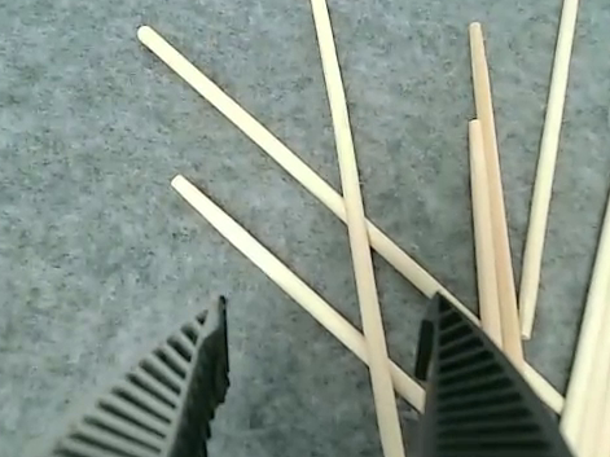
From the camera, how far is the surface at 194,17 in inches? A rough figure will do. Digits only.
9
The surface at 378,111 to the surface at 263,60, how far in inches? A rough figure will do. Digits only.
2
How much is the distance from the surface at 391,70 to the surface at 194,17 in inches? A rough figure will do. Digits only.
3
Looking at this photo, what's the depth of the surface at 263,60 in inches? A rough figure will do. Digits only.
8
